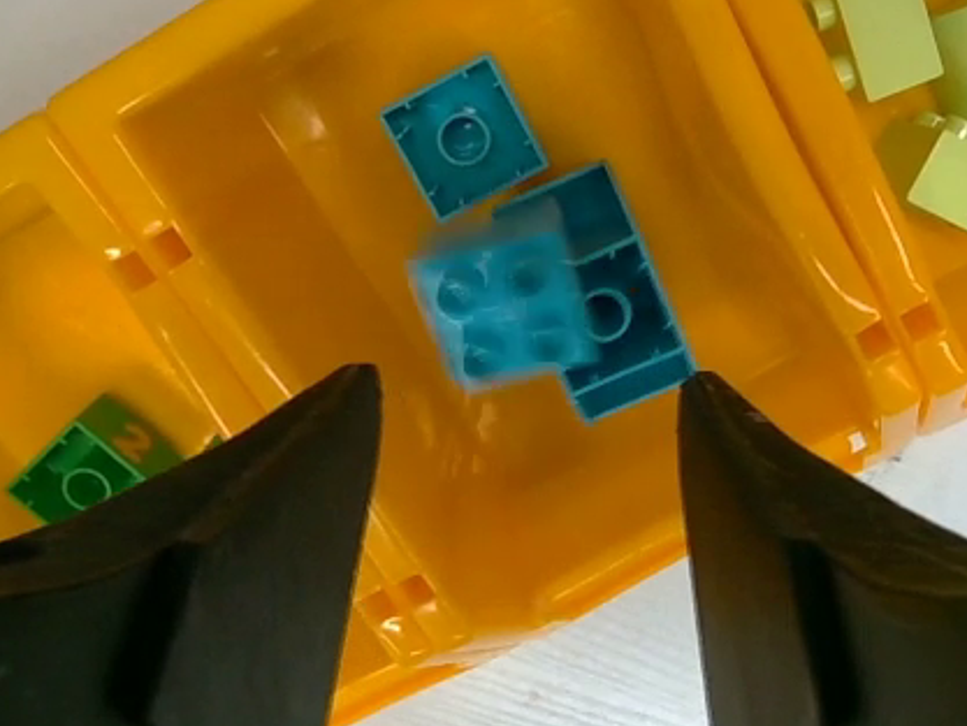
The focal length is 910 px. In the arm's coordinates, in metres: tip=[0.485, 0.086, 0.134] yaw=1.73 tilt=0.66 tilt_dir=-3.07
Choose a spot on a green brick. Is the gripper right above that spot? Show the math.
Green brick: at (110, 448)
Spot straight below the gripper: (515, 303)
Error right in the picture ≈ -0.110 m
Error up in the picture ≈ -0.050 m
Picture right, in the arm's axes = (cos(yaw), sin(yaw)) = (cos(1.73), sin(1.73)) = (-0.159, 0.987)
Picture up, in the arm's axes = (-sin(yaw), cos(yaw)) = (-0.987, -0.159)
Move = error right × picture right + error up × picture up = -0.110 × (-0.159, 0.987) + (-0.050) × (-0.987, -0.159) = (0.067, -0.101) m
Target = tip + move = (0.485, 0.086) + (0.067, -0.101) = (0.552, -0.015) m
Length of the move = √(0.067² + (-0.101)²) = 0.121 m
Lined up (within 0.02 m)? 0.121 ≥ 0.02, so no
